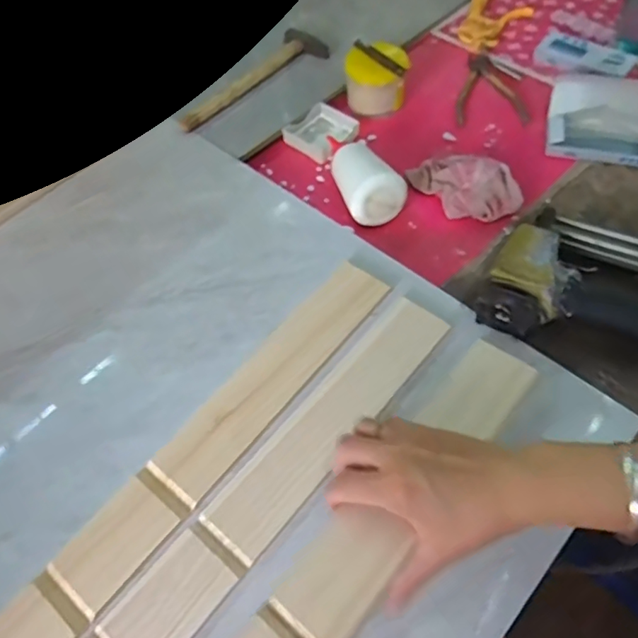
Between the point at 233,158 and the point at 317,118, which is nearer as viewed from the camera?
the point at 233,158

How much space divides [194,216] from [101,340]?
0.570ft

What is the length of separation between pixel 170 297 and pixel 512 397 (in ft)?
1.112

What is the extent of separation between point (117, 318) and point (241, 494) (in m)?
0.227

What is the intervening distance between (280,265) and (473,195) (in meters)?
0.222

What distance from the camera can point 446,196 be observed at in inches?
23.93

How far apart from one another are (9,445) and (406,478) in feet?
1.124

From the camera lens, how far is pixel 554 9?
2.758 feet

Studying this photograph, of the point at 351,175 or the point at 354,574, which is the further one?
the point at 351,175

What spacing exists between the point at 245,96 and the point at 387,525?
1.924ft

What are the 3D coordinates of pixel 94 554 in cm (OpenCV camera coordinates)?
(-17.1, 17.9, 40.9)

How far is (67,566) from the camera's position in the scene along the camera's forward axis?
404mm

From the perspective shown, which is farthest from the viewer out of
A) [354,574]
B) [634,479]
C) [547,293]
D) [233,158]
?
[233,158]

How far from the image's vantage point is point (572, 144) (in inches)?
25.33

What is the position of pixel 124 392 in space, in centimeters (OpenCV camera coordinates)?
(-17.7, 6.7, 49.1)

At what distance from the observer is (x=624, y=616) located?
93.2cm

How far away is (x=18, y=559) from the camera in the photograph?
0.424m

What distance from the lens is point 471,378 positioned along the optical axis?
44.3 cm

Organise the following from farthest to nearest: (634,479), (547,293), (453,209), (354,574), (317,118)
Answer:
(317,118), (453,209), (547,293), (354,574), (634,479)

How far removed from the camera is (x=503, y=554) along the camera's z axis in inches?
15.18

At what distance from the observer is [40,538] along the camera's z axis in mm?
430

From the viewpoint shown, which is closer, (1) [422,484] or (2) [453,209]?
(1) [422,484]

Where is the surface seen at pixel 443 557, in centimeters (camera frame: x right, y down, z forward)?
(8.3, 15.9, 35.9)
